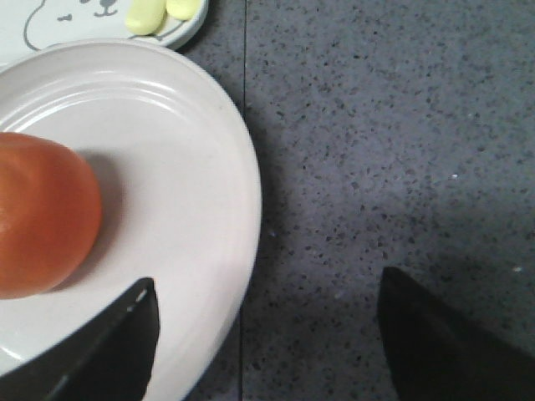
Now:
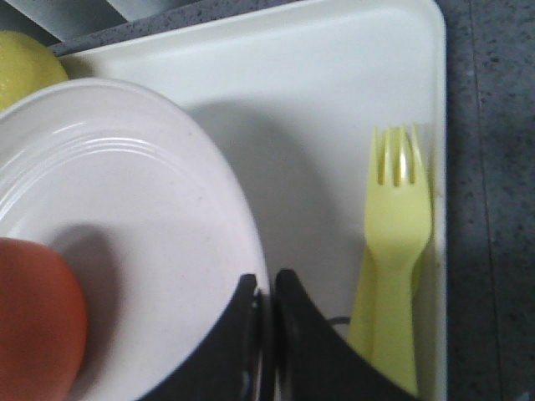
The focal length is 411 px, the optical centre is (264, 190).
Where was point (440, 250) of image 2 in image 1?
out of view
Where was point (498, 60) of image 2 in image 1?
out of view
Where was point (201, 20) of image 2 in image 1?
out of view
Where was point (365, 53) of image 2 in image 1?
out of view
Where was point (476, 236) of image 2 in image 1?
out of view
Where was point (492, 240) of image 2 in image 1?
out of view
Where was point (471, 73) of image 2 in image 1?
out of view
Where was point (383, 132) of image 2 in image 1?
out of view
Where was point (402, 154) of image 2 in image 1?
out of view
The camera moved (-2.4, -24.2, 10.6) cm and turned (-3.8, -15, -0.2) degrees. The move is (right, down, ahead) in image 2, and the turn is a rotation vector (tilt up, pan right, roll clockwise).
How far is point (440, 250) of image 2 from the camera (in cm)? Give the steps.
Same point in image 1: out of view, so can't triangulate
Depth by eye: about 14.7 cm
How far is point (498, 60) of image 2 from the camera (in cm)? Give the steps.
Same point in image 1: out of view, so can't triangulate
Depth by eye: about 17.3 cm
